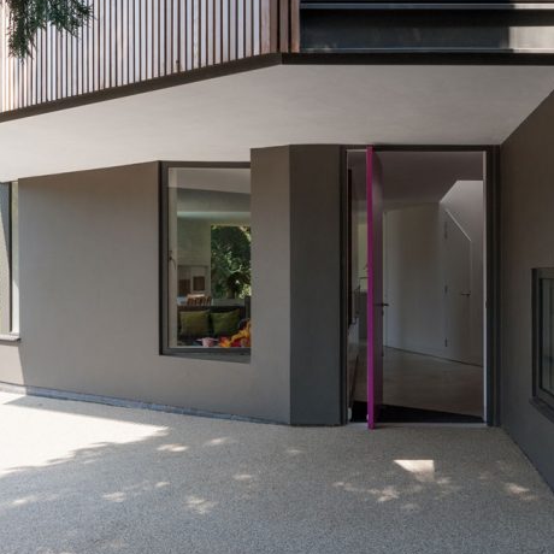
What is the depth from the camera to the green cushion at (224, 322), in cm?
782.4
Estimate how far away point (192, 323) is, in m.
7.930
